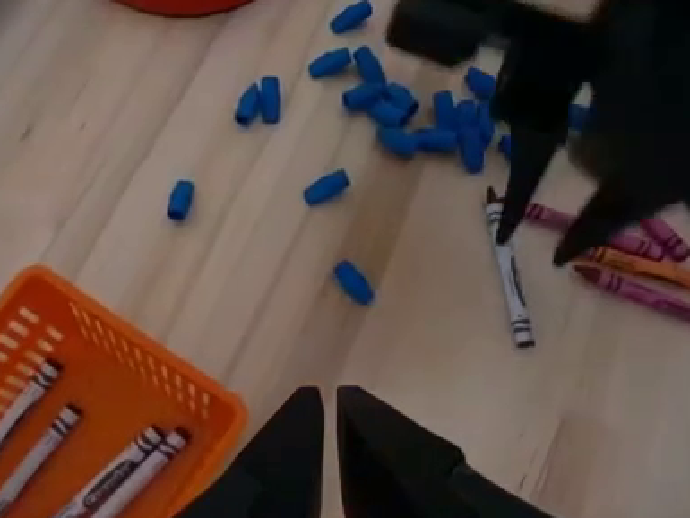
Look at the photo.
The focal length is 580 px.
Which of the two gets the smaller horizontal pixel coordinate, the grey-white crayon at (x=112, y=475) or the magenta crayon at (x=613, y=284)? the grey-white crayon
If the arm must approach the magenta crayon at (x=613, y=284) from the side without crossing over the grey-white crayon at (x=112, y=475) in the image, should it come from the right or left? right
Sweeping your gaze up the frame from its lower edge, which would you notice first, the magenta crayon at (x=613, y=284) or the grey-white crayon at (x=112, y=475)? the grey-white crayon
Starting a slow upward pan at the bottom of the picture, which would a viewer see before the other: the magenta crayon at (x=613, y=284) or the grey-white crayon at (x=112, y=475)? the grey-white crayon
